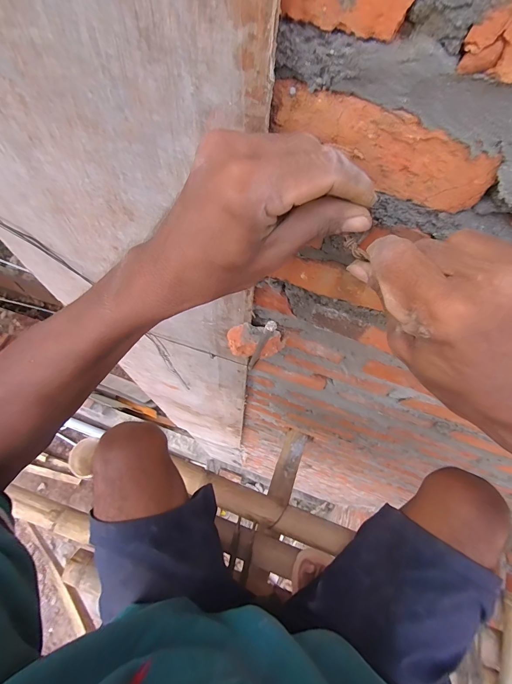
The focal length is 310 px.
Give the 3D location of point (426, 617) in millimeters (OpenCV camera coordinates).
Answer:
(195, 315, 358)

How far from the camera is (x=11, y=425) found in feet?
0.71

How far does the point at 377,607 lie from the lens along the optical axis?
0.39 metres

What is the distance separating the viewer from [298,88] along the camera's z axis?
0.544 feet

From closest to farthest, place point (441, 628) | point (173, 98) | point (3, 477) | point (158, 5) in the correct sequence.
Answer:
point (158, 5) → point (173, 98) → point (3, 477) → point (441, 628)

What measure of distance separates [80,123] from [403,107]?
19.2 centimetres

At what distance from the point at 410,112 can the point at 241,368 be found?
1.361 feet

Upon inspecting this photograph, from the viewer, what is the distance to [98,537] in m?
0.41

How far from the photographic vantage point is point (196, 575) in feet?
1.39

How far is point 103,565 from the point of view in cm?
40.0

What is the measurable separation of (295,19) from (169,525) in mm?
490

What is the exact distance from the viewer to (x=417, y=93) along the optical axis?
0.15 m

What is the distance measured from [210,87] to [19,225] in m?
0.27

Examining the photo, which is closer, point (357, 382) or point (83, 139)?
point (83, 139)

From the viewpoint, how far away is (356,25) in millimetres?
138

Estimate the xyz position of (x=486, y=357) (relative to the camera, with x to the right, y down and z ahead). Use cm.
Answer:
(10.7, 0.7, 14.5)

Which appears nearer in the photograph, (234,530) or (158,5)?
(158,5)

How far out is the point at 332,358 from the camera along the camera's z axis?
40.1 cm

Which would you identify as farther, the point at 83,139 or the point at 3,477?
the point at 3,477

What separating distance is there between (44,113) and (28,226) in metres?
0.16

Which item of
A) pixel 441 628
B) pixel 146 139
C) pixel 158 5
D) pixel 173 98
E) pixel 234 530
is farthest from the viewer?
pixel 234 530

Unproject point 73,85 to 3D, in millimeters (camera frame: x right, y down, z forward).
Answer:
(-105, -147, 180)

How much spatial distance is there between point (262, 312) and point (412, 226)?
19.5cm
